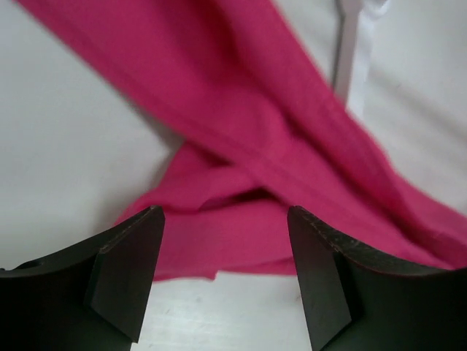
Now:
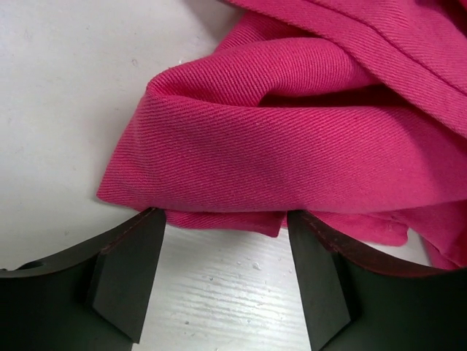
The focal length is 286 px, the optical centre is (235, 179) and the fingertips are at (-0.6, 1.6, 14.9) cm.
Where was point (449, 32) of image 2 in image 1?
[307, 156]
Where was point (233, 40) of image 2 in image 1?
[181, 164]
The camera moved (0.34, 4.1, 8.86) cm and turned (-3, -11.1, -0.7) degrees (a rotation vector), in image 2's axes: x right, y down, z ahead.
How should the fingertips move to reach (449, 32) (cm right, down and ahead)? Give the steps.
In image 1: (307, 156)
Lens distortion: small
Corrected for the turn = (307, 156) rotated by (3, 11.1, 0.7) degrees = (371, 140)
Parallax in y = 140 − 32 = 108 px
Pixels from centre = 140 − 179 = -39 px
Depth = (focal length × move down − pixels from centre × move ahead) / parallax = (286 × 4.1 − (-39) × 8.86) / 108 = (1172.6 − (-345.54)) / 108 = 1518.14 / 108 = 14.1 cm
Right of the camera ≈ 10.7 cm
Down from the camera ≈ -7.3 cm
Offset = (right, down, depth) − fingertips = (10.7, -7.3, 14.1) − (-0.6, 1.6, 14.9) = (11.3, -8.9, -0.8) cm
If I closed now, would that point be between the fingertips? no
